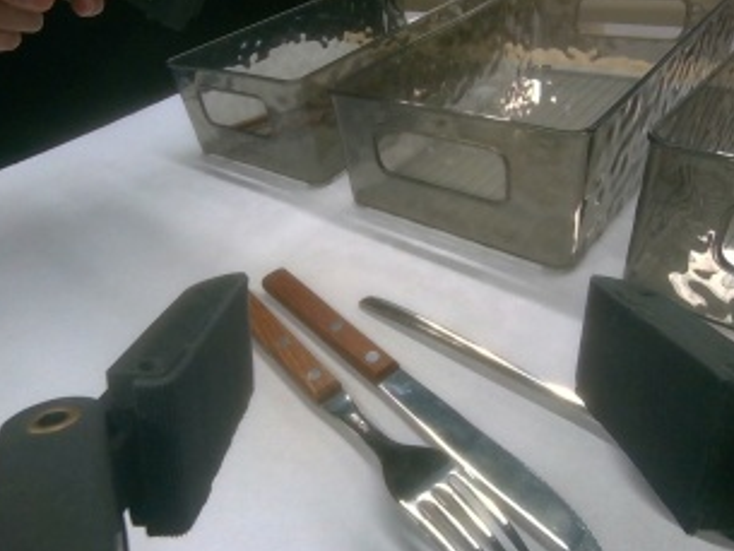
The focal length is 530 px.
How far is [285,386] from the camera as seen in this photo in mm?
235

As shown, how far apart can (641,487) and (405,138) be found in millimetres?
203

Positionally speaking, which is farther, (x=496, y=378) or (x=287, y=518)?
(x=496, y=378)

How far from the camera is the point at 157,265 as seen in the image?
0.33 m

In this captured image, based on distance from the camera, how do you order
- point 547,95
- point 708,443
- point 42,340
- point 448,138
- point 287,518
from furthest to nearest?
point 547,95 > point 42,340 > point 448,138 > point 287,518 > point 708,443

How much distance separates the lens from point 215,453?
0.260 ft

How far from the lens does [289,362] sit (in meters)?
0.23

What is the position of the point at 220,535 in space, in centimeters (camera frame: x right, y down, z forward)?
(-5.3, 9.3, 18.7)

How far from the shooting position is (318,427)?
0.22m

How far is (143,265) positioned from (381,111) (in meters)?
0.18

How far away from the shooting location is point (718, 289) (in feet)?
0.69

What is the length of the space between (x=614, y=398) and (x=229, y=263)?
261 mm

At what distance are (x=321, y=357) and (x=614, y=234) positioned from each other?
0.17 m

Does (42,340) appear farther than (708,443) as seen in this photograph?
Yes

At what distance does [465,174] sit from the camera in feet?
0.93

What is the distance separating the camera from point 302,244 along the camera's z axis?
32.1 centimetres

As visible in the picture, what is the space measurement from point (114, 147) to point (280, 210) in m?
0.23

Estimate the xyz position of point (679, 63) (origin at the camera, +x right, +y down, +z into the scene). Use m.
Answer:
(0.168, -0.114, 0.277)

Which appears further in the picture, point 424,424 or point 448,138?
point 448,138

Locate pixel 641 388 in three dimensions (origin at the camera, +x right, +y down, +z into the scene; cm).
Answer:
(4.3, 1.8, 8.2)

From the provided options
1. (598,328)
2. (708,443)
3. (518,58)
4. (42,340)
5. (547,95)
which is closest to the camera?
(708,443)

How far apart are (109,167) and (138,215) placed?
10.8 centimetres

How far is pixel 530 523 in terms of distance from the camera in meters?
0.17
